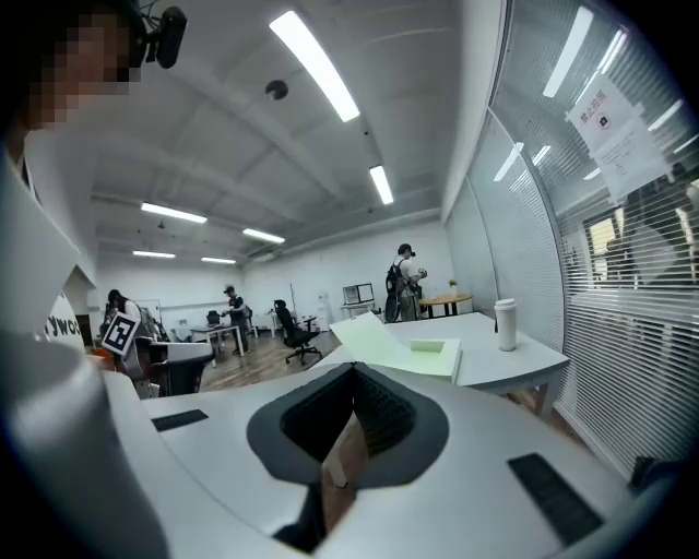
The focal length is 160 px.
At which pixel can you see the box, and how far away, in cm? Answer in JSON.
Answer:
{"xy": [427, 357], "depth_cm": 69.1}

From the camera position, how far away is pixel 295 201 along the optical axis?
3.874 m

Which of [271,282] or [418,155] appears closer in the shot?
[418,155]

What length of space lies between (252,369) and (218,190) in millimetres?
3633

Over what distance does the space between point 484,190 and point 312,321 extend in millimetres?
4962

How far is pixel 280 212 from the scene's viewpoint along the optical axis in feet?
13.192

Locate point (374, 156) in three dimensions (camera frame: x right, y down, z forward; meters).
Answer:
(0.413, -2.523, 2.857)

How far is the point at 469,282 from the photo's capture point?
8.544 feet

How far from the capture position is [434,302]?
2283 millimetres

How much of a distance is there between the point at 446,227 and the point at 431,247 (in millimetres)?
593

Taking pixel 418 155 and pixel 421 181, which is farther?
pixel 421 181

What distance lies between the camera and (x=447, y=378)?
38.1 centimetres

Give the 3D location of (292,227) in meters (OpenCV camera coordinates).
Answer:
(-2.007, -1.766, 5.075)

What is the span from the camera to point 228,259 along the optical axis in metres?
4.865

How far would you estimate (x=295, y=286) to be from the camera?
5295 millimetres

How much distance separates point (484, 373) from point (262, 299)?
21.821 feet

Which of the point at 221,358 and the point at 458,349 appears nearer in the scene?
the point at 458,349

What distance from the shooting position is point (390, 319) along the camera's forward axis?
2421 mm
